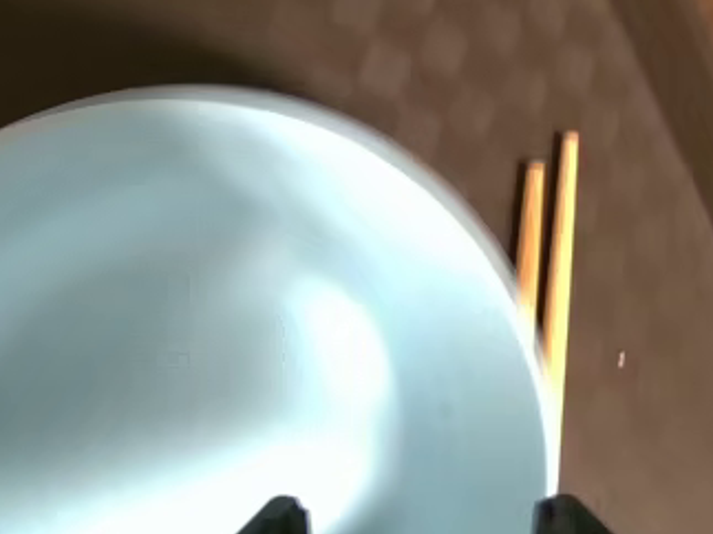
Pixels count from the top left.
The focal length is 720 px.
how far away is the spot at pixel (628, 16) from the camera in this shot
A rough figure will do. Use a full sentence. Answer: The range from the camera to the spot at pixel (628, 16) is 0.21 m.
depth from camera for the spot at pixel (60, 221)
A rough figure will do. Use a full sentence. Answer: In camera coordinates, the spot at pixel (60, 221) has a depth of 0.14 m.
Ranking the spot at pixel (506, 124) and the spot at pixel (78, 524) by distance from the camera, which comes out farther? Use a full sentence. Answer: Comparing how far the spot at pixel (506, 124) and the spot at pixel (78, 524) are from the camera, the farther is the spot at pixel (506, 124).
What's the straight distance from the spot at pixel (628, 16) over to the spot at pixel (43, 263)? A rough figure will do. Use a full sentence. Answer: The estimated distance from the spot at pixel (43, 263) to the spot at pixel (628, 16) is 0.17 m.
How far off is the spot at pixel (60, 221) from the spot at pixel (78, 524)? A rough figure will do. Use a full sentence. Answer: Between the spot at pixel (78, 524) and the spot at pixel (60, 221), the distance is 0.06 m.
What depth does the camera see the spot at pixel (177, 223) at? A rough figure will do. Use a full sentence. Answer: The spot at pixel (177, 223) appears at a camera distance of 0.15 m.
